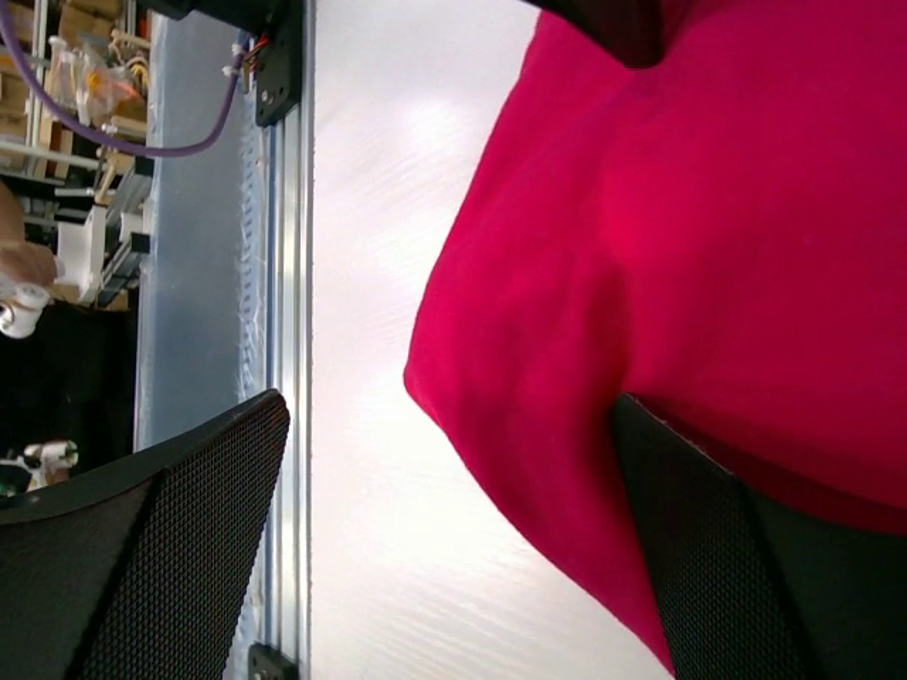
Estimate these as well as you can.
Do you know how far the fingertips are from the crimson cloth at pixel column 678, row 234?
Answer:
The fingertips are 7.5 cm from the crimson cloth.
